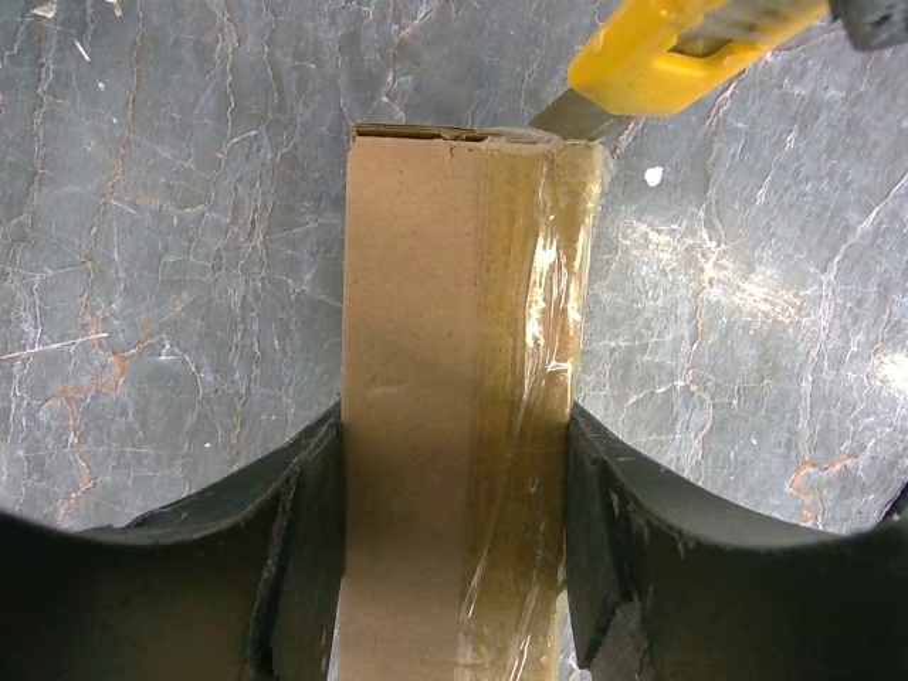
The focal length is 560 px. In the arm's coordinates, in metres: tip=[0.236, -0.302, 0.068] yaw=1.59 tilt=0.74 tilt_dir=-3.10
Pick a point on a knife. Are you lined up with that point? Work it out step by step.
Knife: at (667, 58)
Going straight down, the gripper lands at: (454, 414)
Error right in the picture ~ 0.033 m
Error up in the picture ~ 0.067 m
Picture right, in the arm's axes = (cos(yaw), sin(yaw)) = (cos(1.59), sin(1.59)) = (-0.019, 1.000)
Picture up, in the arm's axes = (-sin(yaw), cos(yaw)) = (-1.000, -0.019)
Move = error right * picture right + error up * picture up = 0.033 * (-0.019, 1.000) + 0.067 * (-1.000, -0.019) = (-0.068, 0.032) m
Goal = tip + move = (0.236, -0.302) + (-0.068, 0.032) = (0.168, -0.270) m
Distance to move = sqrt((-0.068)**2 + 0.032**2) = 0.075 m
Lined up (within 0.02 m)? 0.075 >= 0.02, so no
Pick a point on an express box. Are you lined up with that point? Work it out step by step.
Express box: at (447, 385)
Going straight down, the gripper lands at: (454, 414)
Error right in the picture ~ -0.001 m
Error up in the picture ~ 0.014 m
Picture right, in the arm's axes = (cos(yaw), sin(yaw)) = (cos(1.59), sin(1.59)) = (-0.019, 1.000)
Picture up, in the arm's axes = (-sin(yaw), cos(yaw)) = (-1.000, -0.019)
Move = error right * picture right + error up * picture up = -0.001 * (-0.019, 1.000) + 0.014 * (-1.000, -0.019) = (-0.014, -0.001) m
Goal = tip + move = (0.236, -0.302) + (-0.014, -0.001) = (0.222, -0.303) m
Distance to move = sqrt((-0.014)**2 + (-0.001)**2) = 0.014 m
Lined up (within 0.02 m)? 0.014 < 0.02, so yes
